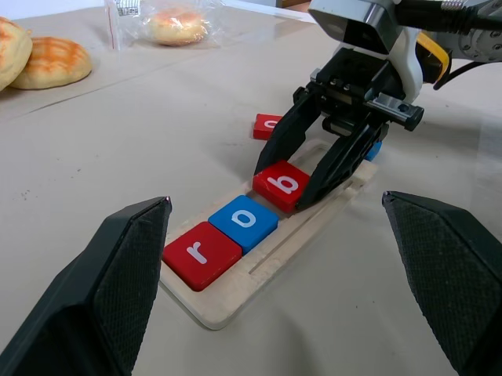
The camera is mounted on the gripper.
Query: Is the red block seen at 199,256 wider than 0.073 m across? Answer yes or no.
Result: No
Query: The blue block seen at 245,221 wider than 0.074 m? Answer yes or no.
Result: No
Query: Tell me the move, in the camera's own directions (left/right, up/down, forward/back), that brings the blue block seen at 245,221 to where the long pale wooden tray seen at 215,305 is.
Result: Left 0.014 m, down 0.037 m and back 0.034 m
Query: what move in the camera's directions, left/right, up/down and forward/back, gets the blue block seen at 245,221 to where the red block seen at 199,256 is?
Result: Left 0.023 m, down 0.016 m and back 0.020 m
